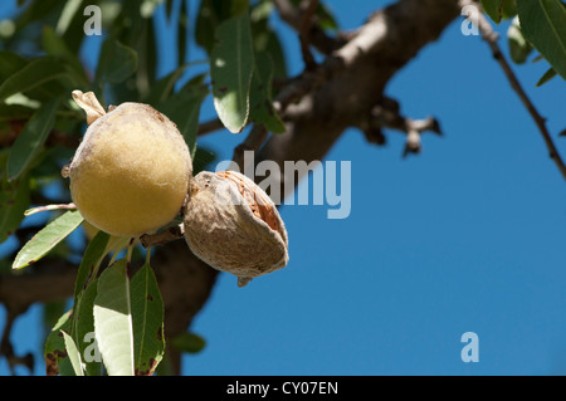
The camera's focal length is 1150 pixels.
1. how wide would u say the narrow leaf @ (232, 72) is
(in millimetres)
15 millimeters
2. Find the depth of the almond nut @ (234, 225). (in millimetres)
347 millimeters
3. Range to the narrow leaf @ (232, 72), in millimetres?
404 millimeters
4. Based on this photo, what's the distance between the narrow leaf @ (232, 72) and the almond nut @ (234, 225), in millimetres?
78 millimeters
5. Test: the almond nut @ (234, 225) width greater than 68 millimeters? (Y/N)
N
